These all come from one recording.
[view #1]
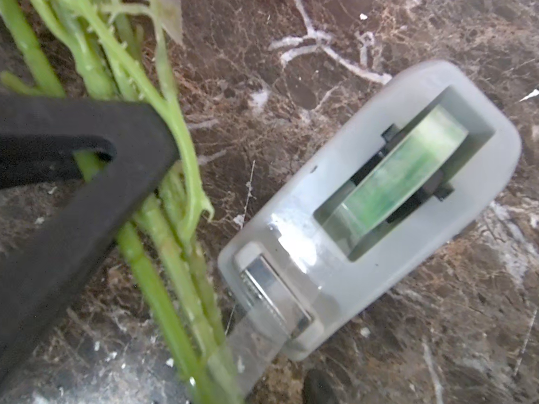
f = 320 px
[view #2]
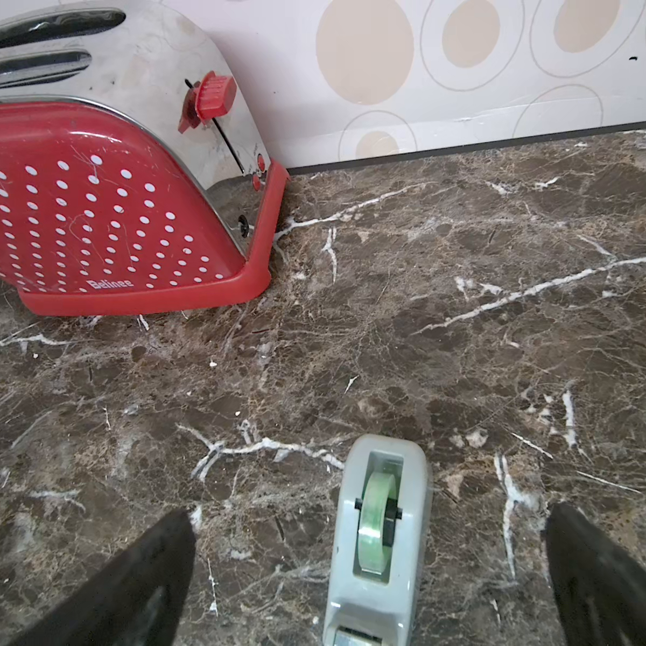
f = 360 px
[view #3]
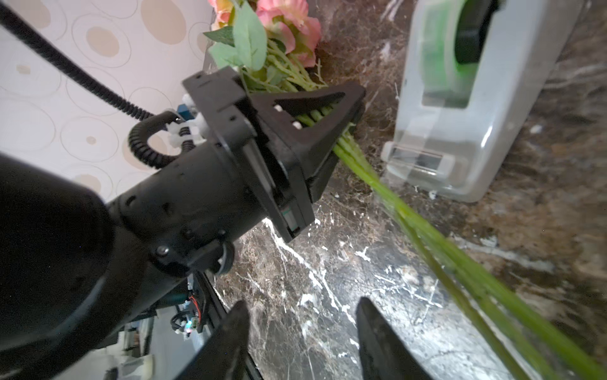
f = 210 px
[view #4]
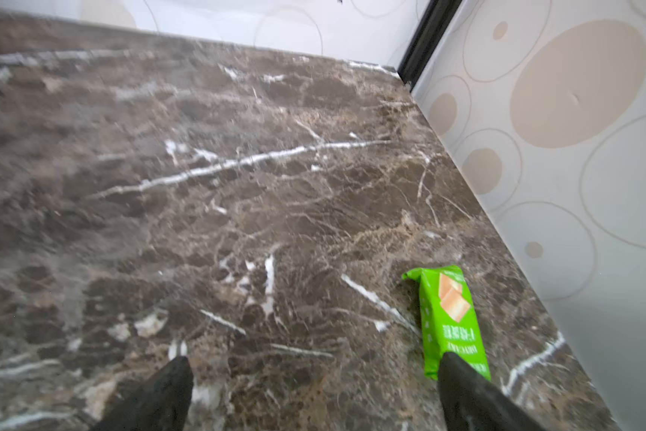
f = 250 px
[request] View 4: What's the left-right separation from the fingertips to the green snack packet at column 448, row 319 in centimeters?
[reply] Right by 8.6 centimetres
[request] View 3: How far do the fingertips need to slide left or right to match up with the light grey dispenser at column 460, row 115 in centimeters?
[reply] Right by 7.9 centimetres
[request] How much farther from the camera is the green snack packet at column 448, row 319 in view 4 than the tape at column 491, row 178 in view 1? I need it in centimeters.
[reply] 5.3 centimetres
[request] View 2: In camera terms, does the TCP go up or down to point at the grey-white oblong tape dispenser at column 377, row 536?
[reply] Down
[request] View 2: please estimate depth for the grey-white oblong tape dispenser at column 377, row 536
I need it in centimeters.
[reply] Around 20.3 centimetres
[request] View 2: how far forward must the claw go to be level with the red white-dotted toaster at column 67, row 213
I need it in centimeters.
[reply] Around 21.0 centimetres
